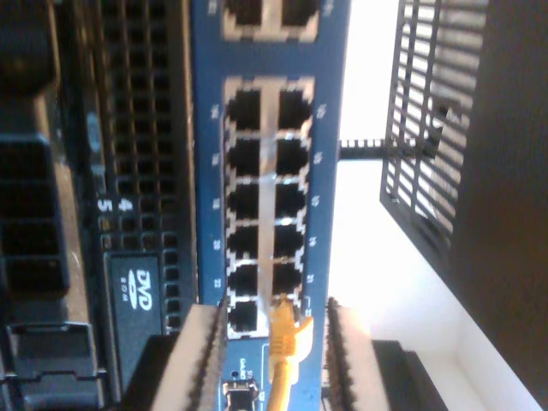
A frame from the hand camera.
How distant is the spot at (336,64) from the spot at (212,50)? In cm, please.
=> 3.6 cm.
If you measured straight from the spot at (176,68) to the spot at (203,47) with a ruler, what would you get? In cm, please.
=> 1.0 cm.
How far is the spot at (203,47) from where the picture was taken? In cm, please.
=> 14.3 cm.
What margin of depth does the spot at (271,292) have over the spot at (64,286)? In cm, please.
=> 2.9 cm.
